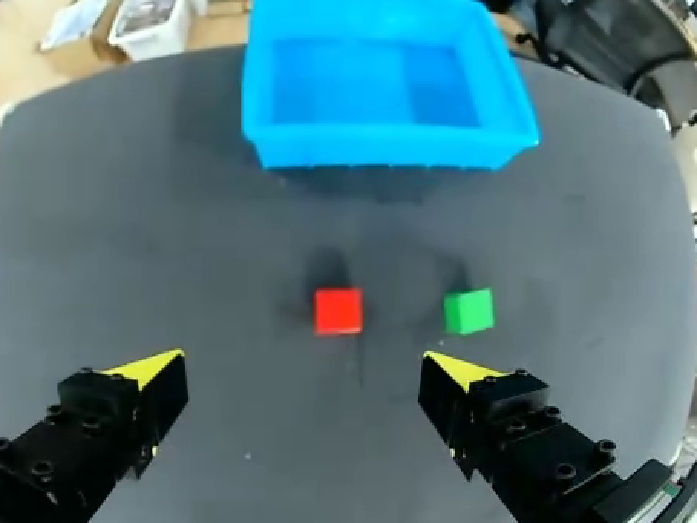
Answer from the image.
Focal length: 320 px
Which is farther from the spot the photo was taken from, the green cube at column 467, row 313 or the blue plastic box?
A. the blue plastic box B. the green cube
A
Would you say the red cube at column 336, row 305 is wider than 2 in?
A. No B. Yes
A
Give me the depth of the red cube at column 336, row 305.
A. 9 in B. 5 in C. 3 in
A
